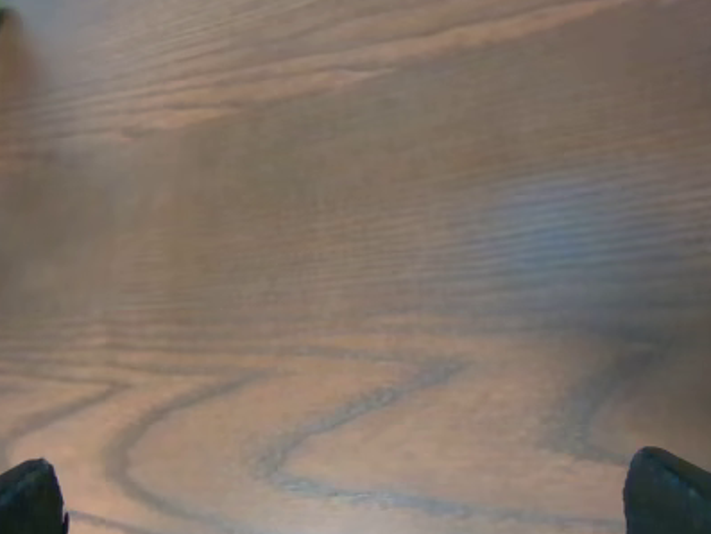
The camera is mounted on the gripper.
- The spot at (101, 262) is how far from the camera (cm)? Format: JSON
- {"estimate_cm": 37.6}
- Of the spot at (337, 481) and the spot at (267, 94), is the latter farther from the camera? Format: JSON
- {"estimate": true}
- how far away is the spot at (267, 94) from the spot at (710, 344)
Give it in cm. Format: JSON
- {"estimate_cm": 28.3}
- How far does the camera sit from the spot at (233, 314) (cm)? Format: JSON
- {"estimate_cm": 32.2}
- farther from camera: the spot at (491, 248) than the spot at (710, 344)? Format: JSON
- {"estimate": true}
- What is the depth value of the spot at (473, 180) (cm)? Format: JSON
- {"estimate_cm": 30.0}
